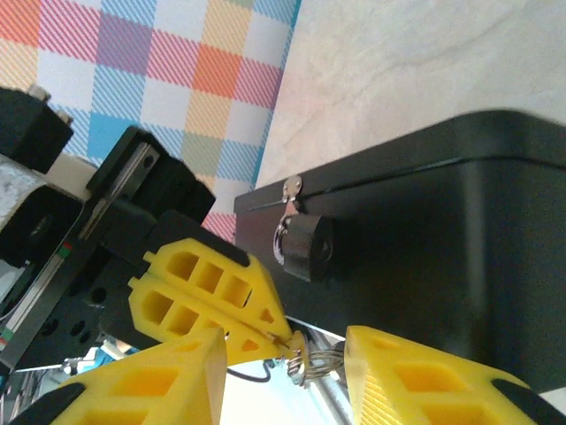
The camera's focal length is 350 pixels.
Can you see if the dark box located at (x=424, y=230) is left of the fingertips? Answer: No
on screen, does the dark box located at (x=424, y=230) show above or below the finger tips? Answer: Above
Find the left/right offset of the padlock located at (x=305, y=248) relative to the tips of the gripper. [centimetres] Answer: 1.1 centimetres right
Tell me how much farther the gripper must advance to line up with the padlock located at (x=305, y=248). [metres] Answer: Approximately 0.074 metres
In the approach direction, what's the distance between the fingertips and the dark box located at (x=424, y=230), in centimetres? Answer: Approximately 3.9 centimetres
